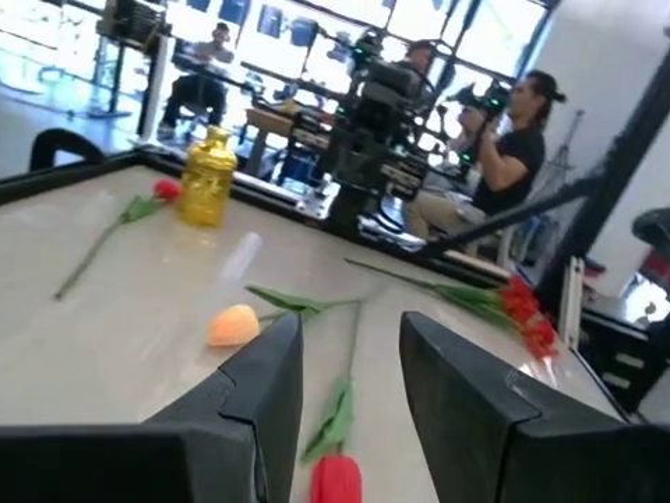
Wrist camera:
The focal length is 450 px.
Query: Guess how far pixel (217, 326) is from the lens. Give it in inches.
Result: 14.8
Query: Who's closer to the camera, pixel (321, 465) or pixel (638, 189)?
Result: pixel (321, 465)
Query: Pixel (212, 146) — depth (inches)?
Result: 23.4
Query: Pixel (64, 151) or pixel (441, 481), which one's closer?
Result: pixel (441, 481)
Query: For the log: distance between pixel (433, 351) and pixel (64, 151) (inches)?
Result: 27.9
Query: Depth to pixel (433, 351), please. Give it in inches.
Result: 3.3
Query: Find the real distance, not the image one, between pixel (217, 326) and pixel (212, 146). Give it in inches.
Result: 12.0
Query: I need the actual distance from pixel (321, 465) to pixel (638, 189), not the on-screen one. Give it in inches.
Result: 198.6
